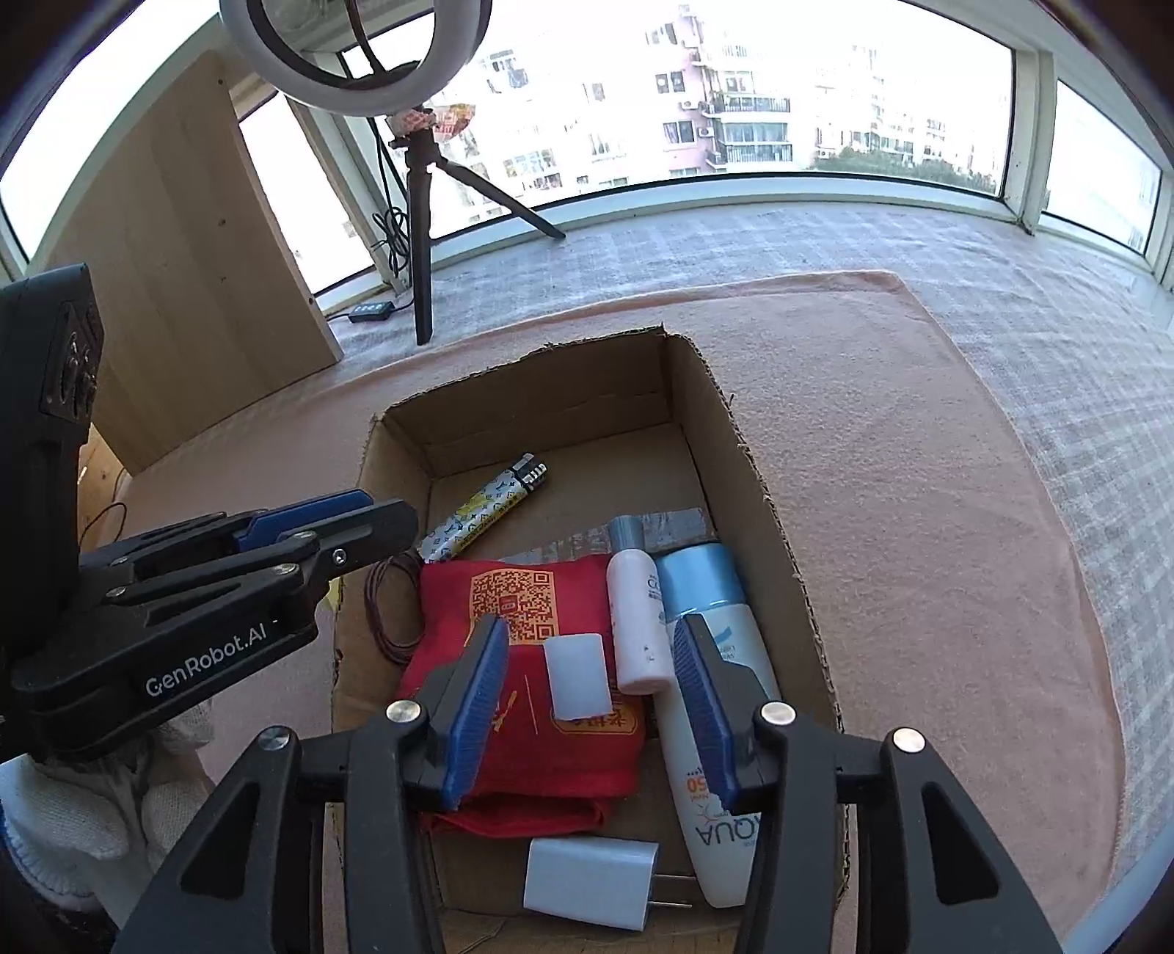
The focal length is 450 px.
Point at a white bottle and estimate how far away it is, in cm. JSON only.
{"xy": [633, 584], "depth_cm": 16.5}
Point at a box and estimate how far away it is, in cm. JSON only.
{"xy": [629, 425], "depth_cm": 25.0}
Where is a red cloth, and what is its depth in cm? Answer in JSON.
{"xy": [548, 776], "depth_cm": 13.9}
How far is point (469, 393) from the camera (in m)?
0.225
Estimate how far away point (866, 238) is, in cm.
33.6
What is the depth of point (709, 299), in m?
0.313
